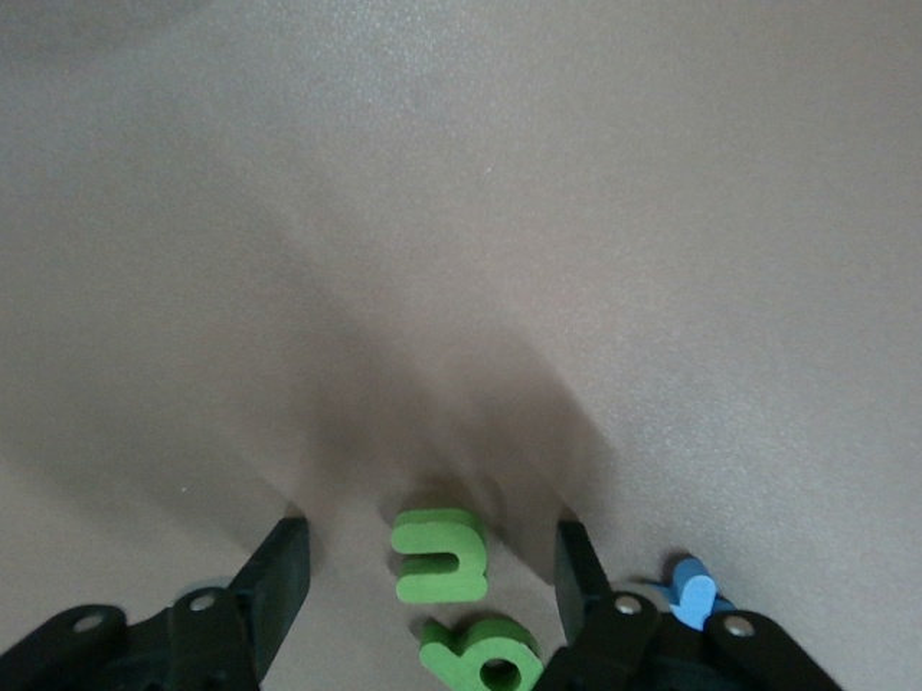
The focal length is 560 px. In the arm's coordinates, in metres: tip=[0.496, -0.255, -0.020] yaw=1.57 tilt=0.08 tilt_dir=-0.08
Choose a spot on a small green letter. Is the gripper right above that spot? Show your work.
Small green letter: at (440, 554)
Going straight down, the gripper lands at: (430, 562)
Error right in the image ≈ 0.004 m
Error up in the image ≈ 0.008 m
Image right, in the arm's axes = (cos(yaw), sin(yaw)) = (cos(1.57), sin(1.57)) = (0.001, 1.000)
Image up, in the arm's axes = (-sin(yaw), cos(yaw)) = (-1.000, 0.001)
Move = error right × image right + error up × image up = 0.004 × (0.001, 1.000) + 0.008 × (-1.000, 0.001) = (-0.008, 0.004) m
New position = tip + move = (0.496, -0.255) + (-0.008, 0.004) = (0.488, -0.251) m
Distance to move = √((-0.008)² + 0.004²) = 0.009 m
Lined up (within 0.02 m)? 0.009 < 0.02, so yes
